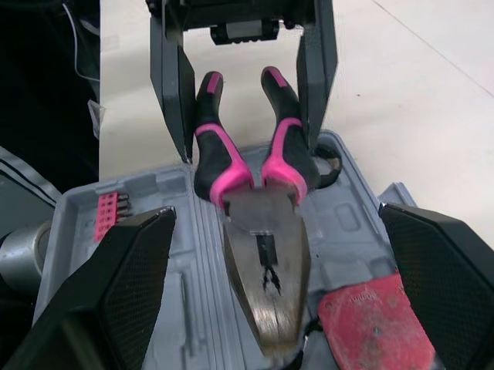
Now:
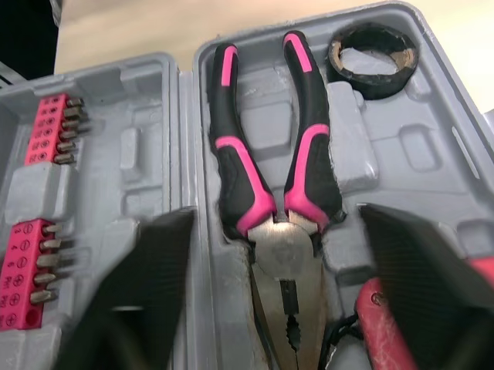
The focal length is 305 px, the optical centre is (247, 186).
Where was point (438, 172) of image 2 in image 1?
[358, 230]
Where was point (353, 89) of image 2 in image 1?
hidden
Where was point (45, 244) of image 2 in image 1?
hidden
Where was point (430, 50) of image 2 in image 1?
[347, 160]
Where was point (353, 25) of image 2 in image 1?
hidden
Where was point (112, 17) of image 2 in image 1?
[138, 133]
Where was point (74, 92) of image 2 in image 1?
[123, 190]
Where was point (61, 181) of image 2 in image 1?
hidden
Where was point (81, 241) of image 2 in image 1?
hidden
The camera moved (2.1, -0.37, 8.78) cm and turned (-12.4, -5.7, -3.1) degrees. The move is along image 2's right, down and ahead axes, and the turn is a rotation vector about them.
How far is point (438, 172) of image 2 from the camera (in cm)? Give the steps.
Same point in image 1: (358, 230)
Lens distortion: small
Corrected for the turn = (358, 230) rotated by (12.4, 5.7, 3.1) degrees = (392, 171)
Parallax in x = 392 - 438 = -46 px
Pixels from centre = 392 - 247 = 145 px
Depth = (focal length * move right - pixels from centre * move ahead) / parallax = (305 * 2.1 - 145 * 8.78) / (-46) = (640.5 - 1273.1) / (-46) = -632.6 / (-46) = 13.8 cm
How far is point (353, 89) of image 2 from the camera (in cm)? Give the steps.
Same point in image 1: hidden, so can't triangulate
Estimated depth: about 15.2 cm
